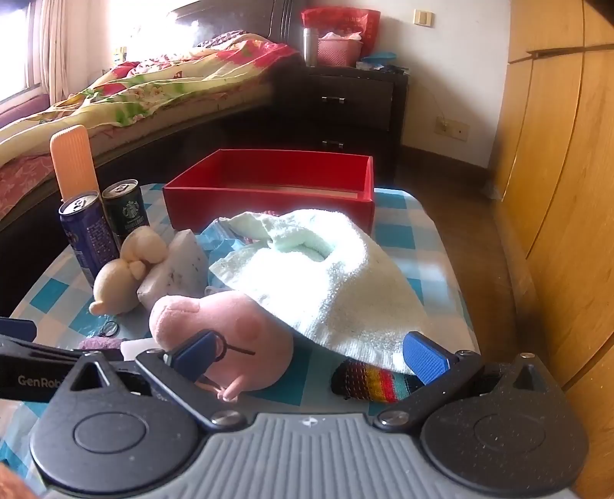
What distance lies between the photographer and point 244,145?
1021 mm

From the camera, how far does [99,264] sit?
256 mm

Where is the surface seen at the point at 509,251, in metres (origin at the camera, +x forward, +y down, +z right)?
(0.752, -0.050, 0.638)

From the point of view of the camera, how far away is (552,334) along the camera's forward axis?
1.285ft

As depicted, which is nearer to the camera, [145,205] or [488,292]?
[145,205]

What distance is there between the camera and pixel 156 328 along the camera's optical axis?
16.3 centimetres

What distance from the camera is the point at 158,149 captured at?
0.653 meters

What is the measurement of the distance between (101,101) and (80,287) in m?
0.482

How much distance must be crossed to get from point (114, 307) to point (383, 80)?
1050 mm

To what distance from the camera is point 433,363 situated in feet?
0.316

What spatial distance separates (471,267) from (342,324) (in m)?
0.753

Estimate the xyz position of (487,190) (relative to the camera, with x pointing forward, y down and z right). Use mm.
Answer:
(1130, -359, 841)

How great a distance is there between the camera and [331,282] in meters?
0.168

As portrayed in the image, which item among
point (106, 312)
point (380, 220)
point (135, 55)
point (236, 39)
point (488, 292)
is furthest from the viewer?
point (135, 55)

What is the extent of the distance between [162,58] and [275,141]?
0.828m

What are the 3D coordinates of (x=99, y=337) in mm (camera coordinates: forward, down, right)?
(209, 67, -198)

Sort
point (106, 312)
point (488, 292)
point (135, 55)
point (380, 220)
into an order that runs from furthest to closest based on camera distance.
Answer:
1. point (135, 55)
2. point (488, 292)
3. point (380, 220)
4. point (106, 312)

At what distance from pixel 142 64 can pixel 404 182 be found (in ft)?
5.096

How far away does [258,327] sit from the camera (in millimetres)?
178

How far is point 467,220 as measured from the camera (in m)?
0.975

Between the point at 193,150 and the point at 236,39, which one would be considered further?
the point at 236,39

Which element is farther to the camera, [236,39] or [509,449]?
[236,39]

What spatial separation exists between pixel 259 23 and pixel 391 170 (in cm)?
104.5
